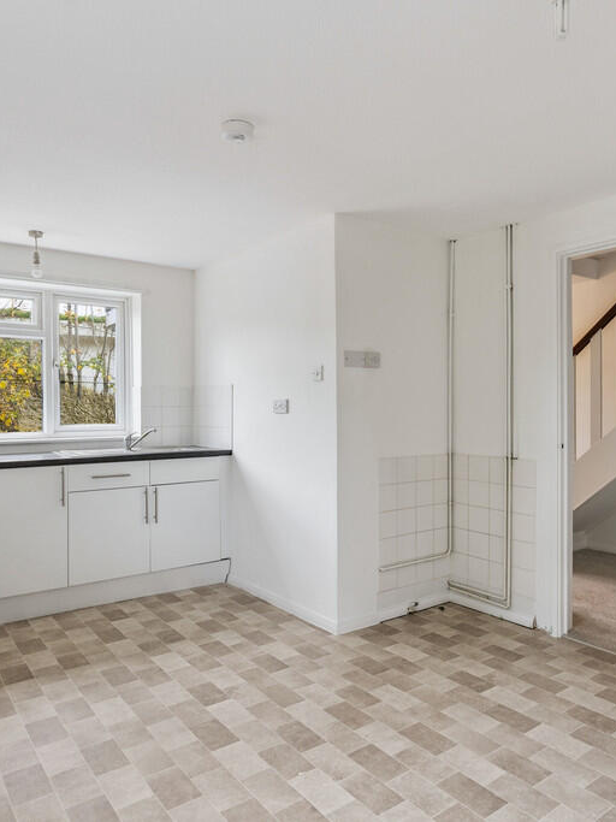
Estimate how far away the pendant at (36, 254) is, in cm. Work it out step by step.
Endpoints: (35, 229), (35, 278)
Actual span ≈ 29.6 cm
Span in the image = 278 - 229 = 49 px
Focal length ≈ 580 px
Distance = focal length · actual span / span in the image = 580 · 29.6 / 49 = 350.4 cm
